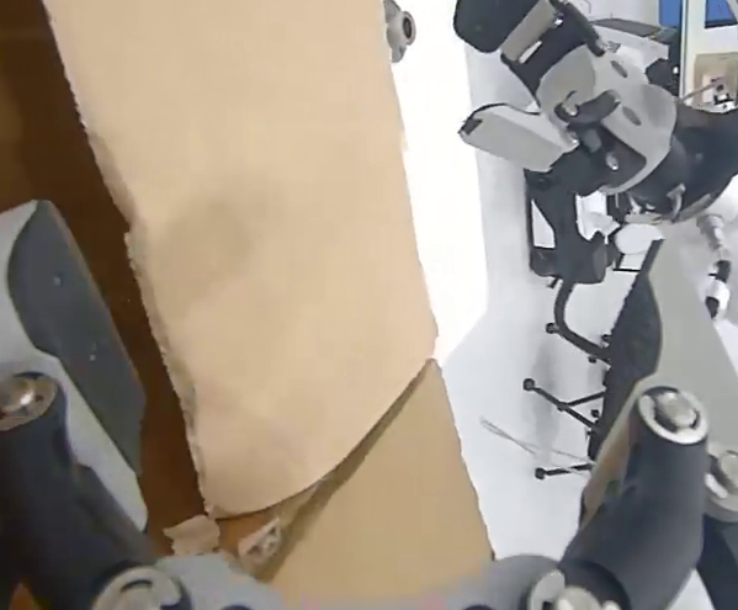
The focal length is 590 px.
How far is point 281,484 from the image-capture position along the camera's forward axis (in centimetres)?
19.2

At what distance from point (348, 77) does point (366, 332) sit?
0.09 metres

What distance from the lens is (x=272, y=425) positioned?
18.5 centimetres

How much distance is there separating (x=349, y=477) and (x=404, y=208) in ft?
0.33

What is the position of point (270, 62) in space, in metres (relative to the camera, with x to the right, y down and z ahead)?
(-0.028, -0.070, 0.162)

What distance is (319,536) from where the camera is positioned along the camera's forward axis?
0.658 feet

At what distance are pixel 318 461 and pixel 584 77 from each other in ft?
0.73

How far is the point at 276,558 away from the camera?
186 millimetres

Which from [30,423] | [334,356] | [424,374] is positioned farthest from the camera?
[424,374]

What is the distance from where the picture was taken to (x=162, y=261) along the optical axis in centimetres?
14.6

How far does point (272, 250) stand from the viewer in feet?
0.57

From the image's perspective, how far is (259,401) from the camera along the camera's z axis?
17.9cm

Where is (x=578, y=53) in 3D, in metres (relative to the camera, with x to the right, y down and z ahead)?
(0.110, -0.131, 0.294)

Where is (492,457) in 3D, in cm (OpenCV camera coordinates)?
(53.1, 65.1, 264.0)

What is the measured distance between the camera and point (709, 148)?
288mm

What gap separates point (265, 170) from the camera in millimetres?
168

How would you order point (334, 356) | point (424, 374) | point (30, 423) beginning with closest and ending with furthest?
1. point (30, 423)
2. point (334, 356)
3. point (424, 374)

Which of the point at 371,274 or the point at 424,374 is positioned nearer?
the point at 371,274

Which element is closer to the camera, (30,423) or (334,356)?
(30,423)

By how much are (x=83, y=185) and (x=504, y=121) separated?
0.19 metres

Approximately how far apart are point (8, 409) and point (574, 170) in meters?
0.25

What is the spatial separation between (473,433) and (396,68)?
2.11 m
